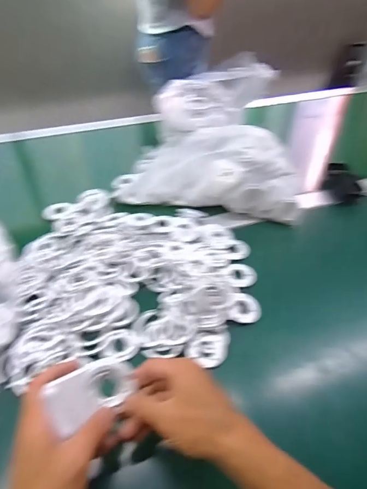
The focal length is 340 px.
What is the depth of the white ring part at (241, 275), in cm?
51.9
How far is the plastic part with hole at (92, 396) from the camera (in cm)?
33.2
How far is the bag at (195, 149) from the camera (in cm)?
67.5
